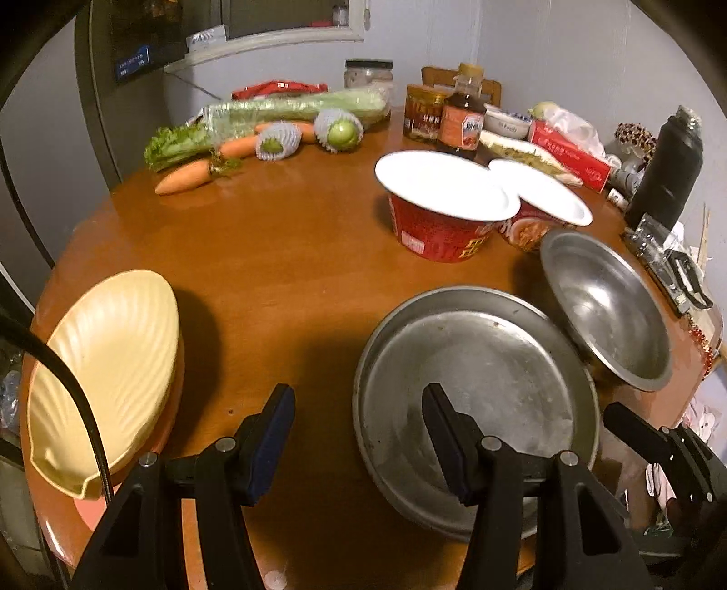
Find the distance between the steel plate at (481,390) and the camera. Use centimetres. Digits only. 13.9
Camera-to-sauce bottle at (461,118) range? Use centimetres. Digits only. 28.8
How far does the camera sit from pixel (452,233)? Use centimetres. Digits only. 17.0
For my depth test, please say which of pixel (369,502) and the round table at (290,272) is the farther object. round table at (290,272)
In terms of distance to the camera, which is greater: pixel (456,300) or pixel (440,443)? pixel (456,300)
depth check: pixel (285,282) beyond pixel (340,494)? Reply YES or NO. YES.
